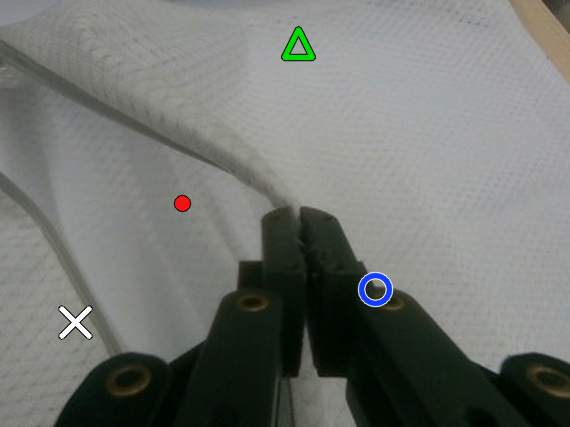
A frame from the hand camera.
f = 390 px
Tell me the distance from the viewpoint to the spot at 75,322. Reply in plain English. As far as I can tell, the spot at 75,322 is 17.1 centimetres from the camera.
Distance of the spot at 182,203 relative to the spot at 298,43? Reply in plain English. The spot at 298,43 and the spot at 182,203 are 15.1 centimetres apart.
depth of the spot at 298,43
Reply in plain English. The camera's distance to the spot at 298,43 comes out to 27.7 centimetres.
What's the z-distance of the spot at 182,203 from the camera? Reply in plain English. In this image, the depth of the spot at 182,203 is roughly 20.5 centimetres.
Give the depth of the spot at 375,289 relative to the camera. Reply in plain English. Relative to the camera, the spot at 375,289 sits at a depth of 7.6 centimetres.
